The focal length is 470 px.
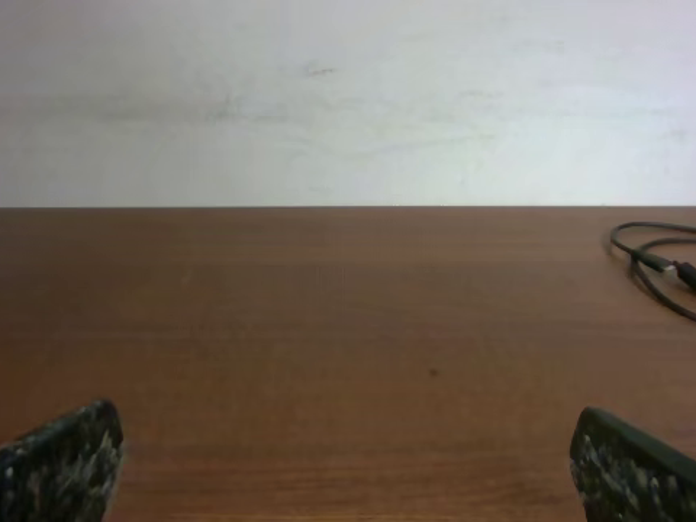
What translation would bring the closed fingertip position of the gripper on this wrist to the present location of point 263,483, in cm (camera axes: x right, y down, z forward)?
(-5.1, 9.7, 18.2)

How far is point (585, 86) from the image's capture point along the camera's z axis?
0.55 metres

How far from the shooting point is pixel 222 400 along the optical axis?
1.096ft

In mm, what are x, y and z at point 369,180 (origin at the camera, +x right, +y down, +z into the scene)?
(28, -104, 610)

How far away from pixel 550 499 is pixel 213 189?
512 millimetres

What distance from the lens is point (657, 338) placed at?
38.9cm

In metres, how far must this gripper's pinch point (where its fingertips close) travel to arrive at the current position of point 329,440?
0.22

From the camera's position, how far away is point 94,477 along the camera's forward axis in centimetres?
8.5

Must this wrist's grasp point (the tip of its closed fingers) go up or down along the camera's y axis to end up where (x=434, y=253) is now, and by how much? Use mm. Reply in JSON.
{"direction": "up", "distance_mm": 43}

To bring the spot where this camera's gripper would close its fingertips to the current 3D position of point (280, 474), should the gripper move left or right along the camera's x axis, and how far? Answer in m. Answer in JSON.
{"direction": "left", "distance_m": 0.041}

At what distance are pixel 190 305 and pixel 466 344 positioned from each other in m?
0.25

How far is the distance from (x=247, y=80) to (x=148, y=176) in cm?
18.2

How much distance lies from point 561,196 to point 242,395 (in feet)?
1.61

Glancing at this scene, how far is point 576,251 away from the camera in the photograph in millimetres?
520

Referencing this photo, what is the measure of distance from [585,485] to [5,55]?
27.06 inches

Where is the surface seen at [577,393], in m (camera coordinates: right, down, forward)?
(0.167, 0.096, 0.336)

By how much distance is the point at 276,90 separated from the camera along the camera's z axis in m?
0.56

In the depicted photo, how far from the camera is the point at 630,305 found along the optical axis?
16.97 inches

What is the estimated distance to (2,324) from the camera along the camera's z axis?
16.23 inches

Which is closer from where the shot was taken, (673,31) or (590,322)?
(590,322)

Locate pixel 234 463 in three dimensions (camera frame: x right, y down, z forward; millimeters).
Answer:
(-70, 124, 289)

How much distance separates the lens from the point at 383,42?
53.0 cm

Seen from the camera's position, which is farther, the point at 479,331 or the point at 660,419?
the point at 479,331

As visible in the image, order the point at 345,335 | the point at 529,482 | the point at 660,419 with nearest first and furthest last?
the point at 529,482
the point at 660,419
the point at 345,335

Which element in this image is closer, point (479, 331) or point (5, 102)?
point (479, 331)

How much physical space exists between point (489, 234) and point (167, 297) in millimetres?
362

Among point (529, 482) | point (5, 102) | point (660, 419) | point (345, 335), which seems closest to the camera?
point (529, 482)
